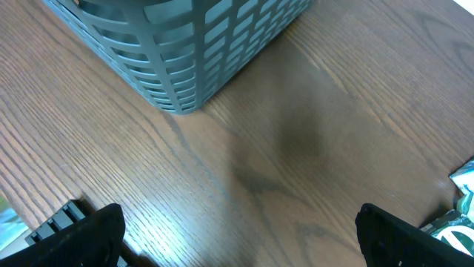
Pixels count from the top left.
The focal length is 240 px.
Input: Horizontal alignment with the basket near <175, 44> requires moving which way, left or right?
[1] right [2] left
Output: 2
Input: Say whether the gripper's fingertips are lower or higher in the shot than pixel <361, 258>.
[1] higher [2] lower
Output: 1
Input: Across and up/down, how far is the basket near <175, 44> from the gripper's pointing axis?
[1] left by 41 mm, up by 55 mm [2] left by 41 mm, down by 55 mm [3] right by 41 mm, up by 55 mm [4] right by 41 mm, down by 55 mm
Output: 1
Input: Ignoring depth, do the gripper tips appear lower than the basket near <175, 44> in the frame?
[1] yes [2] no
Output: 1
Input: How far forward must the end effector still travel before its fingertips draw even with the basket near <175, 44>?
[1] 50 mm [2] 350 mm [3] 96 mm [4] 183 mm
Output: 3
